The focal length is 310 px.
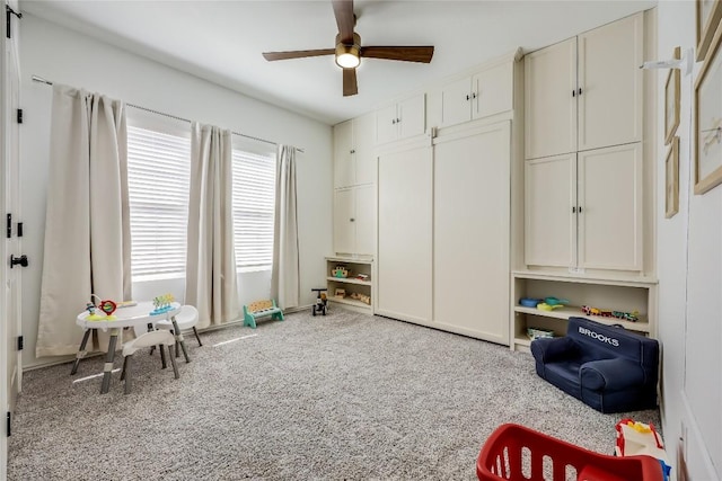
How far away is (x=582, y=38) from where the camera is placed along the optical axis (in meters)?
2.61

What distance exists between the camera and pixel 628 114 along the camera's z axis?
2.41 meters

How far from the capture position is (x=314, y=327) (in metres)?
3.67

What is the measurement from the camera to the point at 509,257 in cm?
291

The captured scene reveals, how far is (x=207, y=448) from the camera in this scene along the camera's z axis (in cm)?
153

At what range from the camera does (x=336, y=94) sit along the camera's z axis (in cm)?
384

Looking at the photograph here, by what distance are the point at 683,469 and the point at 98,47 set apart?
15.0ft

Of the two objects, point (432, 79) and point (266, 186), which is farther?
point (266, 186)

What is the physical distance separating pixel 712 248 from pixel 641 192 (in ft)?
6.56

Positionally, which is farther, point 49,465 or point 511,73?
point 511,73

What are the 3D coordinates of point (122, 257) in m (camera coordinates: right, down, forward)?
(-2.16, 0.15, 2.81)

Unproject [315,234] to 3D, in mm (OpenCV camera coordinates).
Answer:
(-696, -86, 4723)

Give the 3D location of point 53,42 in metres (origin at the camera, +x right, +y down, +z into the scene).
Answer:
(-2.53, -1.63, 2.55)

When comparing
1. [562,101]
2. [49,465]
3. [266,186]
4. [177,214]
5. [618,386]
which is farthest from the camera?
[266,186]

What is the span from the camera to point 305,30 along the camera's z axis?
265cm

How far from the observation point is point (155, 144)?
10.2ft

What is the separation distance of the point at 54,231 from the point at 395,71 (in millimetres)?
3384

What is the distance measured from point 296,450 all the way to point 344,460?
0.83 feet

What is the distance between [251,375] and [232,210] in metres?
2.07

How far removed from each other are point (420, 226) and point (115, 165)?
3.05 metres

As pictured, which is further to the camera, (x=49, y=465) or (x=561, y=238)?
(x=561, y=238)

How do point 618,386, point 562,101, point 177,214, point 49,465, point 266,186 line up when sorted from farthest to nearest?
point 266,186 → point 177,214 → point 562,101 → point 618,386 → point 49,465

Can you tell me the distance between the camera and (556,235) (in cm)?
278
